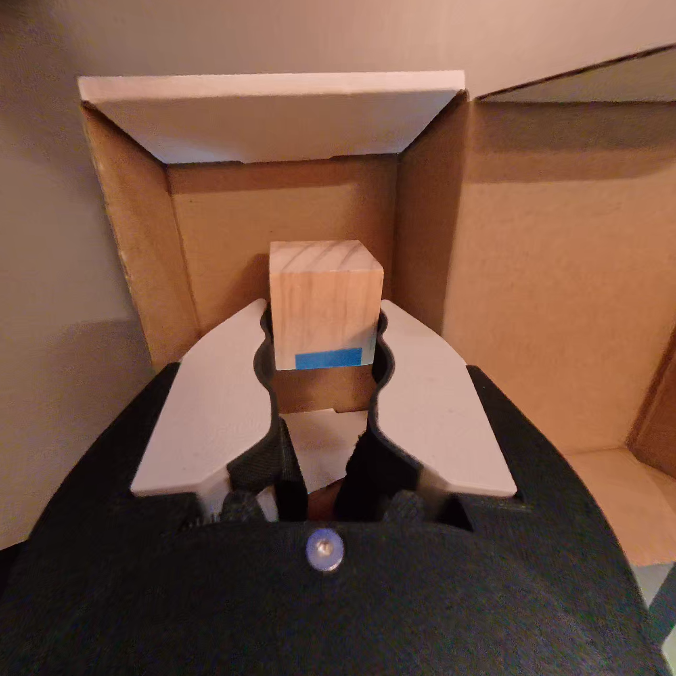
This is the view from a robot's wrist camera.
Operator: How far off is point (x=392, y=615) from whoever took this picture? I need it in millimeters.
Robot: Measured from the camera, point (x=392, y=615) is 45 mm away.
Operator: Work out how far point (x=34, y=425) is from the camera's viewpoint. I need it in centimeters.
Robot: From the viewpoint of this photo, point (x=34, y=425) is 17.5 cm away.
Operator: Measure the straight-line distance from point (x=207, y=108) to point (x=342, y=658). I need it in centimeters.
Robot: A straight line from point (x=207, y=108) to point (x=342, y=658) would be 12.0 cm long.
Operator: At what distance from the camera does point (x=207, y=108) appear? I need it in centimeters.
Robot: From where the picture was taken, point (x=207, y=108) is about 8.7 cm away.
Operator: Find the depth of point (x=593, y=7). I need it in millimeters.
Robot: Point (x=593, y=7) has a depth from the camera of 132 mm.
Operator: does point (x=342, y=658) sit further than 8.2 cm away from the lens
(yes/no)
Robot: no
